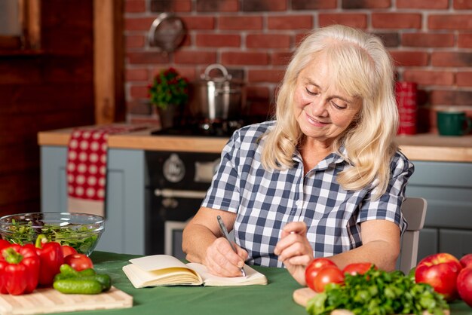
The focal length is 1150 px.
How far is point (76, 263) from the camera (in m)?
3.21
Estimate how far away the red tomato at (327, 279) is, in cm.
288.1
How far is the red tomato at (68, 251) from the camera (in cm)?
331.4
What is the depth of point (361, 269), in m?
2.92
